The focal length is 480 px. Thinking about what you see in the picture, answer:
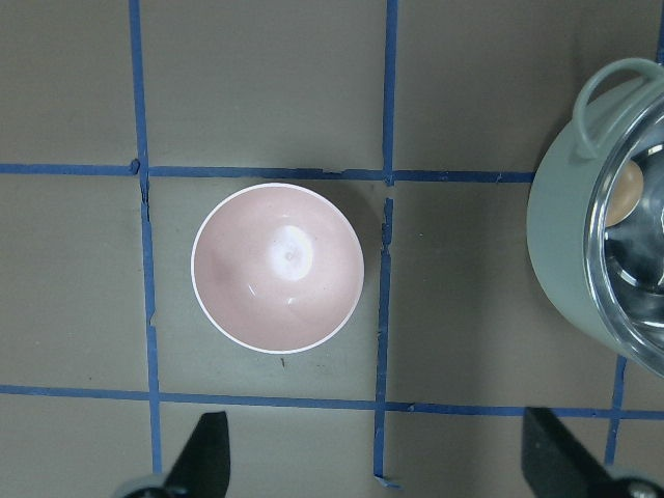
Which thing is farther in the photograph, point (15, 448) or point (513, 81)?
point (15, 448)

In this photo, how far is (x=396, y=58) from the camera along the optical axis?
1.452 feet

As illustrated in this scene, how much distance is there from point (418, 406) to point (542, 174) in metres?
0.26

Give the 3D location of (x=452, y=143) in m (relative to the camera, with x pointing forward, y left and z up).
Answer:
(0.452, -0.111, 0.101)

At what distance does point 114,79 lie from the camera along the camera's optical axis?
0.46m

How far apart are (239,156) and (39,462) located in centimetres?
40.7

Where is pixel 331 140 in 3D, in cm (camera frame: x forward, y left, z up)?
(45.7, 0.3, 10.5)

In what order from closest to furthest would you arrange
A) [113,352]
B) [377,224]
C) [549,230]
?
[549,230] < [377,224] < [113,352]

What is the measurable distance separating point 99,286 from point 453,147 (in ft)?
1.25

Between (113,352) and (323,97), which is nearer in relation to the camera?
(323,97)

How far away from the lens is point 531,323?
476 millimetres

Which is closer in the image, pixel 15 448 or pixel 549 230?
pixel 549 230

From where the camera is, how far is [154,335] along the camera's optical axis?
0.50 metres

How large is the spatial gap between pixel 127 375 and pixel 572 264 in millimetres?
440

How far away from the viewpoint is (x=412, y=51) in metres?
0.44

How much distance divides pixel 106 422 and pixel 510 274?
45.1cm

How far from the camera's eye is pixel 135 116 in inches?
18.21

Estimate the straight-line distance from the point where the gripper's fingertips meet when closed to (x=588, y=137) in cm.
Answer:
27.3

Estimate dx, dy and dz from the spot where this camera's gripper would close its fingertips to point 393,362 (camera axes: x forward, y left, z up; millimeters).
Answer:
(330, -48, -57)

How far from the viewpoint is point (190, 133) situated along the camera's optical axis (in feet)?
1.52

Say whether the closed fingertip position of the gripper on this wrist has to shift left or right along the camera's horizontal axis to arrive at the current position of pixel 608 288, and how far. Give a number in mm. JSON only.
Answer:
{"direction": "right", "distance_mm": 179}

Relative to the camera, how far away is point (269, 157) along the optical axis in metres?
0.46

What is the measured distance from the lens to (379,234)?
18.50 inches

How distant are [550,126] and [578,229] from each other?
0.15m

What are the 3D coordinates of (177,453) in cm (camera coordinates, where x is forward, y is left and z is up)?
(52.1, 17.0, -22.0)

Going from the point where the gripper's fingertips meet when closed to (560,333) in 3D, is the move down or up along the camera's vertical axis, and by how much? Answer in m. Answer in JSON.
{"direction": "down", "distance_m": 0.025}

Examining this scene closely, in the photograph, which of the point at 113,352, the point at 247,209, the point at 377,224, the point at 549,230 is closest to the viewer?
the point at 549,230
